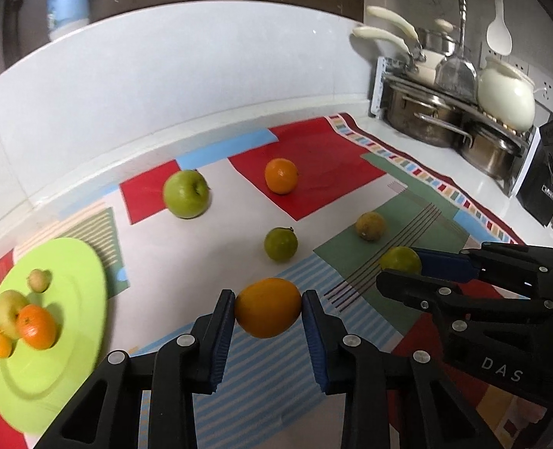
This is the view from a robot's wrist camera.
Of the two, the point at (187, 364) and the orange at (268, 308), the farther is the orange at (268, 308).
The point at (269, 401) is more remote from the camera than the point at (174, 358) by 5.5 cm.
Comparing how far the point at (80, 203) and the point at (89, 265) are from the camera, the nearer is the point at (89, 265).
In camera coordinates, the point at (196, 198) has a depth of 22.4 cm.
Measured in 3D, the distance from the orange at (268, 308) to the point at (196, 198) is 15.4 cm.
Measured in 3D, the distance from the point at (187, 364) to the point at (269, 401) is 8.7 cm.
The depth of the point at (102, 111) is 22.0 cm.
